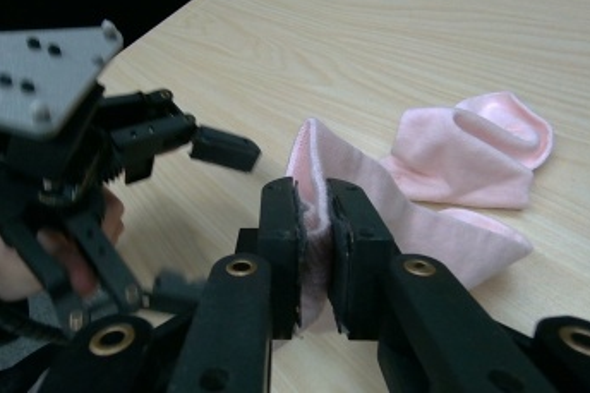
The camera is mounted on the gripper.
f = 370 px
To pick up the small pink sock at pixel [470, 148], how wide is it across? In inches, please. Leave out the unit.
3.8

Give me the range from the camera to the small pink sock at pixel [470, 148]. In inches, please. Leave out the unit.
7.9

